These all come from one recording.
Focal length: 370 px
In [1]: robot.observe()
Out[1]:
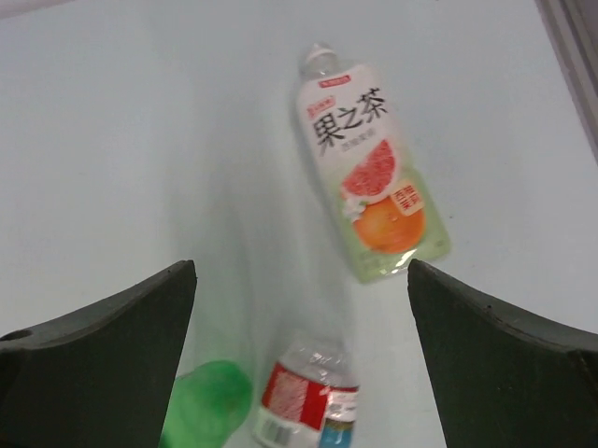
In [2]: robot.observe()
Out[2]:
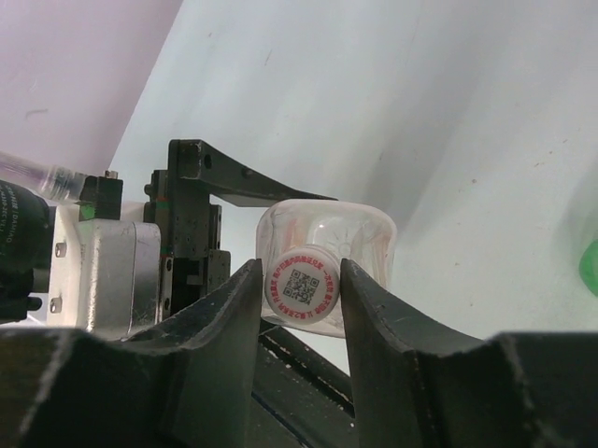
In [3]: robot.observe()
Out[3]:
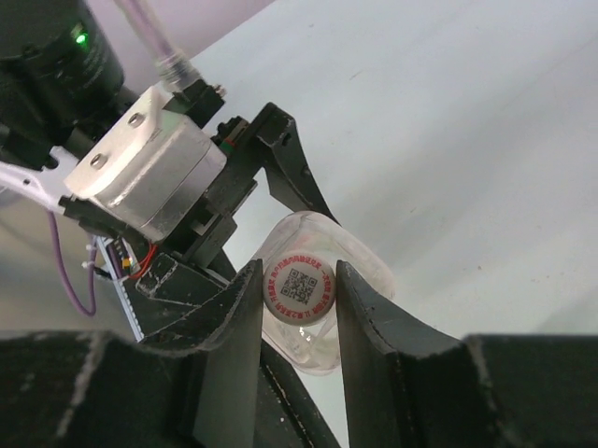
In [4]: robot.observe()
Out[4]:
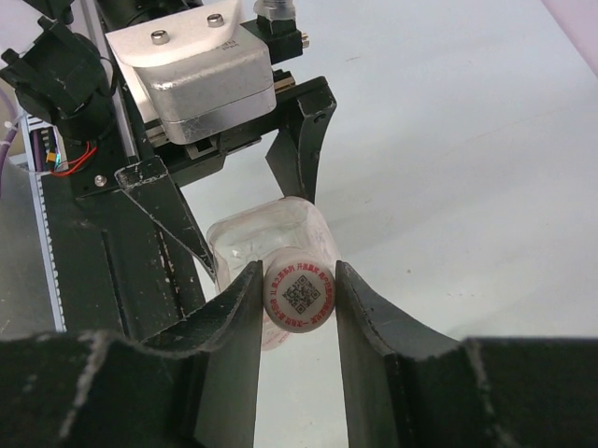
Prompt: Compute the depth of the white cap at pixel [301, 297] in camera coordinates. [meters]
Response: 0.102

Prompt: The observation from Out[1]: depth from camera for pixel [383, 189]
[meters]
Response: 0.274

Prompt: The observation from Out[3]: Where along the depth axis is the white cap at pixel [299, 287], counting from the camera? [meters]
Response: 0.142

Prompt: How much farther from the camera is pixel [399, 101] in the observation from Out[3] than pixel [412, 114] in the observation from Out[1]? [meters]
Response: 0.157

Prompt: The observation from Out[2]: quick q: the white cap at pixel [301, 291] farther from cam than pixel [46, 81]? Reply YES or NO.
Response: NO.

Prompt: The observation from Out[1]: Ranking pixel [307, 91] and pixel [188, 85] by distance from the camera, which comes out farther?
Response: pixel [188, 85]

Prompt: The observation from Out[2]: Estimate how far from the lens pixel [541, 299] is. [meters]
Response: 0.330

